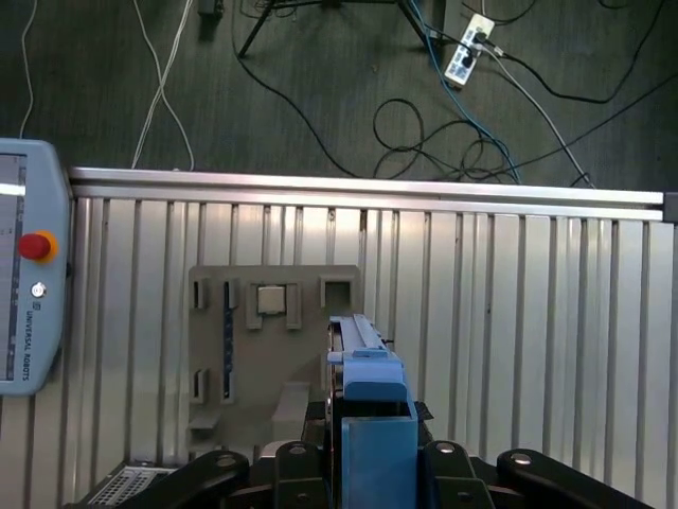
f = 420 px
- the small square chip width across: 3 centimeters
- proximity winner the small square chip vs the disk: The disk
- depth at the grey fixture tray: 51 centimeters
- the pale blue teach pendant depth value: 48 centimeters
